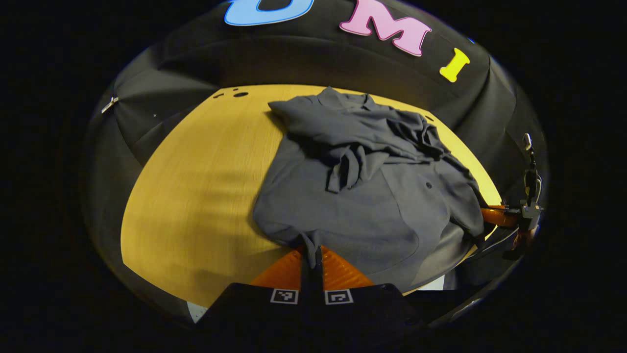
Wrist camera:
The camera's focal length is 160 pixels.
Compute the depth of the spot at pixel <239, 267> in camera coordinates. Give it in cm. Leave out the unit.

13.3

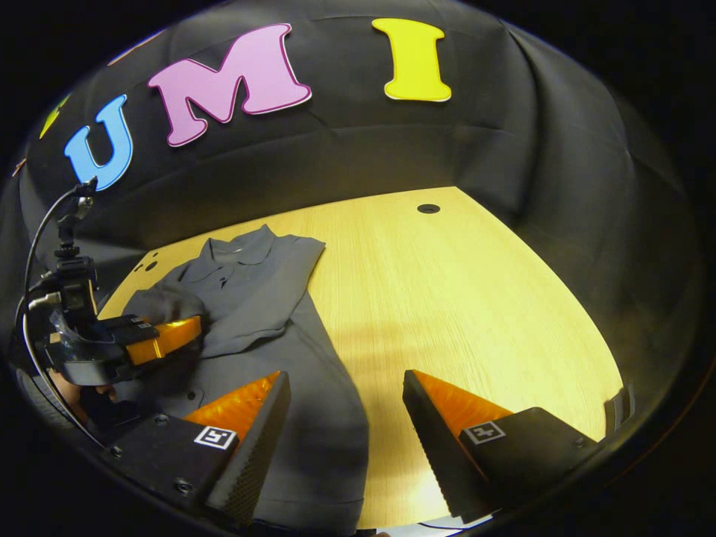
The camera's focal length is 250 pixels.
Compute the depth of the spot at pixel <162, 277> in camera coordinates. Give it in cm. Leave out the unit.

50.0

